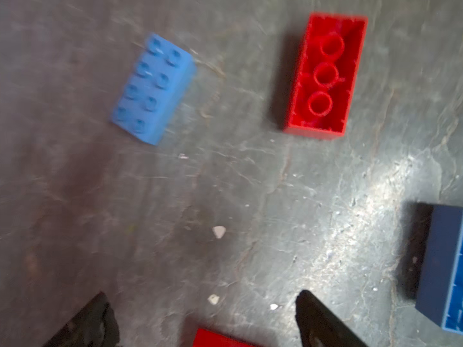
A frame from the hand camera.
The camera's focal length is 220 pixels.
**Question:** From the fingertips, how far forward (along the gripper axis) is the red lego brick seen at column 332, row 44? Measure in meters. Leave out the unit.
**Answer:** 0.089

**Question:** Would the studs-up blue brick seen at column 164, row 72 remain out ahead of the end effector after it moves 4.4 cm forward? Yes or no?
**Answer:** Yes.

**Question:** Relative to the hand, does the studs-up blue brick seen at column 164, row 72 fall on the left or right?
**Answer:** left

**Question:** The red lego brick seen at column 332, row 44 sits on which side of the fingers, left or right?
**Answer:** right

